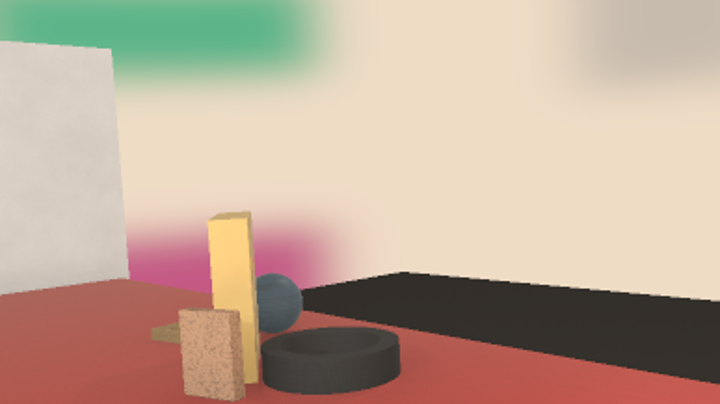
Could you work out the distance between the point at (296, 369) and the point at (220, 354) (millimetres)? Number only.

51

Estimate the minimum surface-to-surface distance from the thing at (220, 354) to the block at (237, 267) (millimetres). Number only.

14

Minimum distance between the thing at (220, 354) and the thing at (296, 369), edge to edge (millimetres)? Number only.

23

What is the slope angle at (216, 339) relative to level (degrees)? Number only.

90

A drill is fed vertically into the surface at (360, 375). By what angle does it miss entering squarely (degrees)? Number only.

90

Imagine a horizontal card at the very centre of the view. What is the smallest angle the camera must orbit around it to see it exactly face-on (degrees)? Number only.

88

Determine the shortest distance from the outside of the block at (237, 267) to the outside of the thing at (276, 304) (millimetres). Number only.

18

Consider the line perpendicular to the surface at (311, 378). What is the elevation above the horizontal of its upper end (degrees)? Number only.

0

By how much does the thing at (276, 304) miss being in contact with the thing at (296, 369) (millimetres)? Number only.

84

